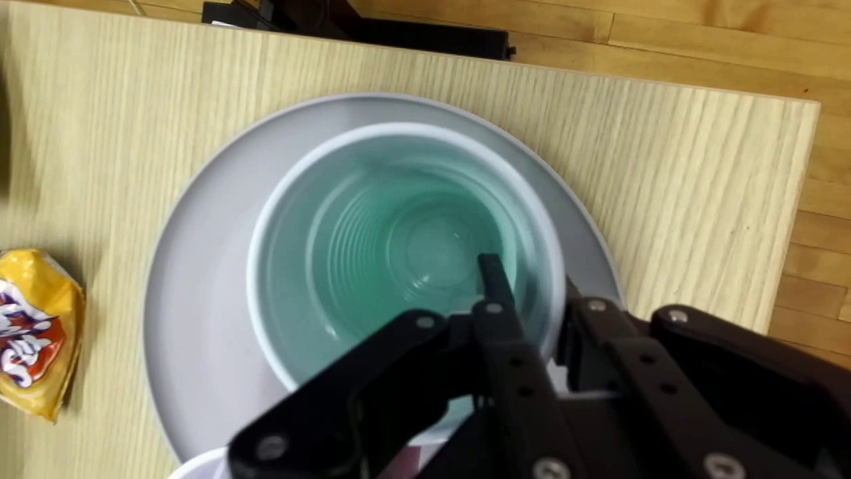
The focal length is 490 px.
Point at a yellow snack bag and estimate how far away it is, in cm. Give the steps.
Pixel: (42, 303)
Edges: (42, 251), (42, 416)
Size in the image = 416 - 251 = 165 px
True size ≈ 10.3 cm
Distance = focal length × true size / size in the image = 490 × 10.3 / 165 = 30.6 cm
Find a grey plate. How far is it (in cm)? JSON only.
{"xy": [214, 383], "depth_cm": 28.6}
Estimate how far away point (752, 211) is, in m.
0.237
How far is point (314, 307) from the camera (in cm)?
19.3
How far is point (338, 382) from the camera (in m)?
0.099
